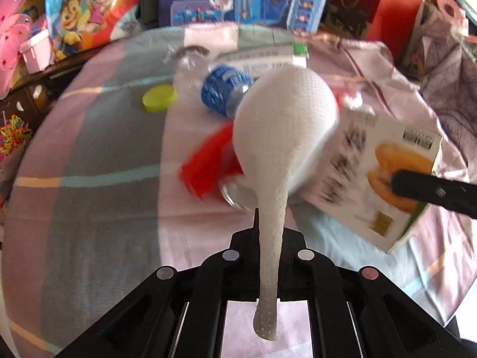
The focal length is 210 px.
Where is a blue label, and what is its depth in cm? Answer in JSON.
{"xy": [227, 88], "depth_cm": 23.5}
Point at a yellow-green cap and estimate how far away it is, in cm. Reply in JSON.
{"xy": [159, 97], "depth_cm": 27.6}
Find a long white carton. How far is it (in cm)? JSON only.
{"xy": [258, 56], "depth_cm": 30.2}
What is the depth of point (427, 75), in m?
0.517
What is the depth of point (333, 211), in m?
0.168
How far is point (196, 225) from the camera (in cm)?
18.1
